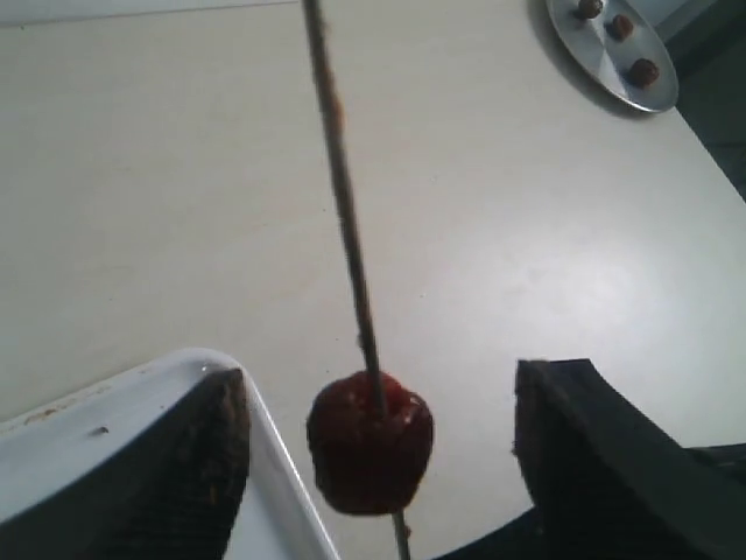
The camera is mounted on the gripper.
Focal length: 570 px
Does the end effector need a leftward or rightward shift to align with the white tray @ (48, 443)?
left

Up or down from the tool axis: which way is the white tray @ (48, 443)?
down

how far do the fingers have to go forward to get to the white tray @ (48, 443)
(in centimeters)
10.2

